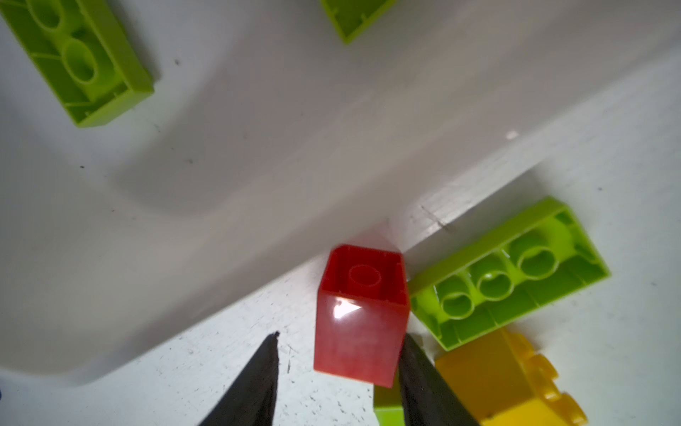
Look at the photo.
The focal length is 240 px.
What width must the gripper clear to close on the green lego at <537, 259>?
about 33mm
